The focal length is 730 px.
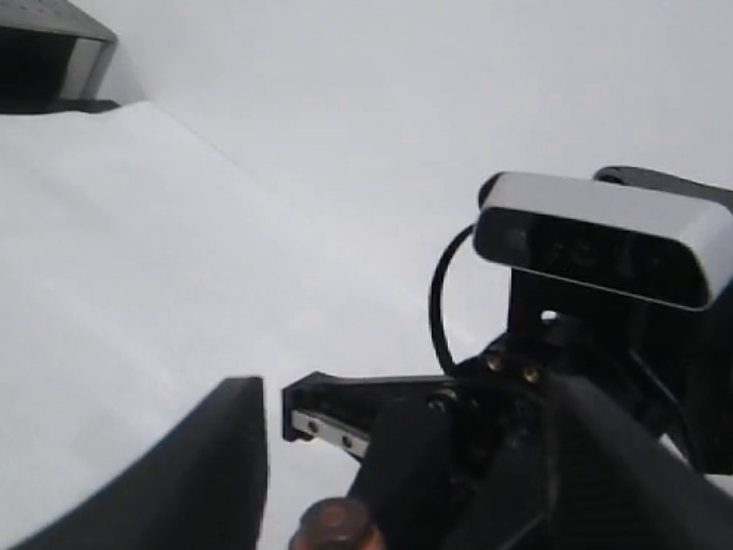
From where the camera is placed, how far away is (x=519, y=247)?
0.680 feet

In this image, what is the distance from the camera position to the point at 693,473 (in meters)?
0.087

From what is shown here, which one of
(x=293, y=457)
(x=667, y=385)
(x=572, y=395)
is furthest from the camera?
(x=293, y=457)

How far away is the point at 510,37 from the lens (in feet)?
2.260

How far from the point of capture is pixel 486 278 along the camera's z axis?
761 millimetres

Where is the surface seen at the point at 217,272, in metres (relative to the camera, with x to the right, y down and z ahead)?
(-0.123, -0.002, 0.611)

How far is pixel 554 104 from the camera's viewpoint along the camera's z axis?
69.2 centimetres

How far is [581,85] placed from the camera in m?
0.680

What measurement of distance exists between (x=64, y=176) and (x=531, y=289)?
496 mm

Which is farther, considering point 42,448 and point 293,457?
point 293,457

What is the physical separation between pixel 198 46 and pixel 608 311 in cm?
69.9

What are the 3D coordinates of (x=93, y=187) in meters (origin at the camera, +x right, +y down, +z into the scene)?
(-0.228, -0.074, 0.621)

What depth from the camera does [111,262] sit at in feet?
1.772

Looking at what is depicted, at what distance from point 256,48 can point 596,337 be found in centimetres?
65.2

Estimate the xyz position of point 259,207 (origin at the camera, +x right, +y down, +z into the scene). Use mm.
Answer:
(-113, -71, 774)

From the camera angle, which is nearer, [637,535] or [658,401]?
[637,535]

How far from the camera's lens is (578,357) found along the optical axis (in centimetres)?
21.0

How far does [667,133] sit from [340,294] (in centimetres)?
34.3

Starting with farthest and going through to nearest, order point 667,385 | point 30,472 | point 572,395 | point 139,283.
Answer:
point 139,283 > point 30,472 > point 667,385 > point 572,395

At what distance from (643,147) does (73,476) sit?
1.815 ft

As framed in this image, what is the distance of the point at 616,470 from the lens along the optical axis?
8.7 centimetres

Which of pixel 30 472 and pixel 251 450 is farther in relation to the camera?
pixel 30 472

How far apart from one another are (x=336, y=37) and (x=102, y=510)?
2.356 feet
